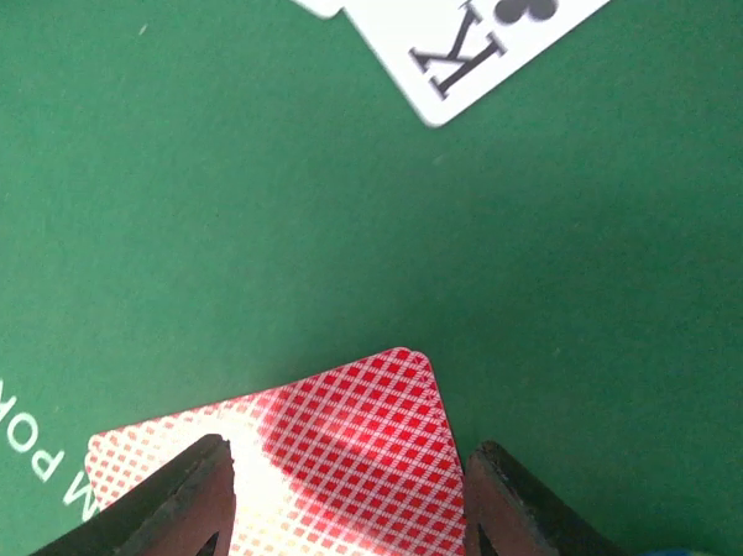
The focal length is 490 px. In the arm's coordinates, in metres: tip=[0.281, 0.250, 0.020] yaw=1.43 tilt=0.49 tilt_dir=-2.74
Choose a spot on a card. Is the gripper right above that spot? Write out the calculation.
Card: pixel (349, 472)
Spot straight below the gripper: (361, 456)
Offset right in the picture ≈ -0.003 m
Offset up in the picture ≈ -0.003 m
Picture right, in the arm's axes = (cos(yaw), sin(yaw)) = (cos(1.43), sin(1.43)) = (0.140, 0.990)
Picture up, in the arm's axes = (-sin(yaw), cos(yaw)) = (-0.990, 0.140)
Move = offset right × picture right + offset up × picture up = -0.003 × (0.140, 0.990) + (-0.003) × (-0.990, 0.140) = (0.003, -0.003) m
Goal = tip + move = (0.281, 0.250) + (0.003, -0.003) = (0.284, 0.247) m
Length of the move = √(0.003² + (-0.003)²) = 0.004 m
Lined up (within 0.02 m)? 0.004 < 0.02, so yes
